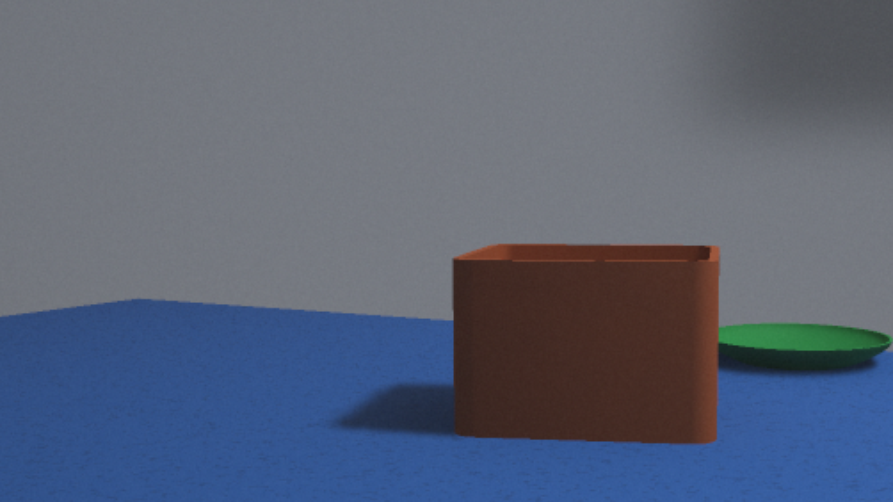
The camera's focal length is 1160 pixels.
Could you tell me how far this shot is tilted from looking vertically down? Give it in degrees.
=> approximately 86°
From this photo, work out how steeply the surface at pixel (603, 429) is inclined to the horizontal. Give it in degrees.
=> approximately 90°
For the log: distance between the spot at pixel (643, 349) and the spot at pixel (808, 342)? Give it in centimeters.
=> approximately 40.9 centimetres
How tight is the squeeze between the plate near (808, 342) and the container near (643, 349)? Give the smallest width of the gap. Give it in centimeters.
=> approximately 10.8 centimetres
